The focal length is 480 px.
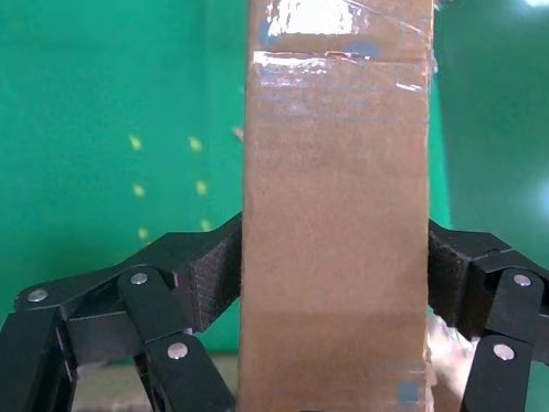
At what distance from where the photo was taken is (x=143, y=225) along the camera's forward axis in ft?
1.840

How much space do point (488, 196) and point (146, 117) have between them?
44.2 cm

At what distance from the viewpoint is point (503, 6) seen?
0.660 metres

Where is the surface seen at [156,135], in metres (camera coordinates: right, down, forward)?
(-0.139, -0.084, 0.578)

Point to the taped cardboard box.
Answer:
(338, 178)

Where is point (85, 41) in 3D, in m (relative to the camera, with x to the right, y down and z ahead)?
(-0.227, -0.199, 0.587)

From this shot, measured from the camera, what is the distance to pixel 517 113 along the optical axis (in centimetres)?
63.5

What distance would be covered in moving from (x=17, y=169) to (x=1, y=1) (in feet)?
0.681

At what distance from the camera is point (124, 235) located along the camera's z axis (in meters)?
0.557

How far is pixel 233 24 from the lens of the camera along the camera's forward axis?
0.611 metres

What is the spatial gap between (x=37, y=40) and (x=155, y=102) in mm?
157

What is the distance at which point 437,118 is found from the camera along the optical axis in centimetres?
62.1

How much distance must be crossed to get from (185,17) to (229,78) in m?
0.098

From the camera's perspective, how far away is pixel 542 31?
66.0cm

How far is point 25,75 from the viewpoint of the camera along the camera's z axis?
573 millimetres
